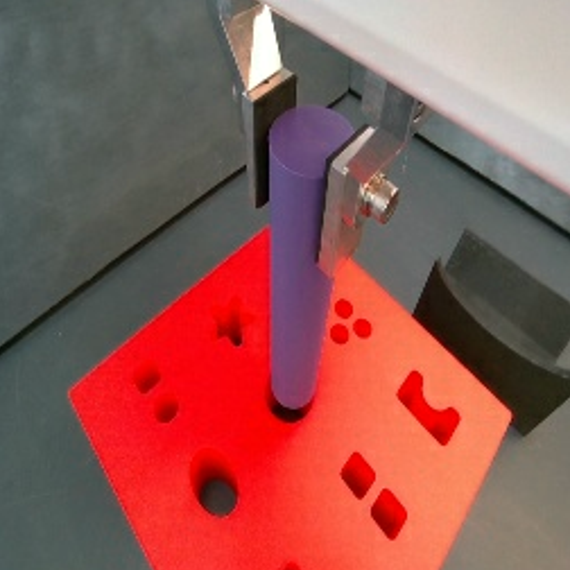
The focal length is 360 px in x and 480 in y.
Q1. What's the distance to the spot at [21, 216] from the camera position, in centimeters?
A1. 31.6 cm.

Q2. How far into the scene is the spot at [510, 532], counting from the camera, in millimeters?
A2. 267 mm.

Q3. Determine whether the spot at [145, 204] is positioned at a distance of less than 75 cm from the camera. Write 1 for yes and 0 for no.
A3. 1

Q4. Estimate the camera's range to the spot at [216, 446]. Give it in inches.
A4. 9.3 in.

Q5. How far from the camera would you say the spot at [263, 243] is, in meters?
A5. 0.329 m.

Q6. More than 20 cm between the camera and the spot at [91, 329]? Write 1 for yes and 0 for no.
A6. 1

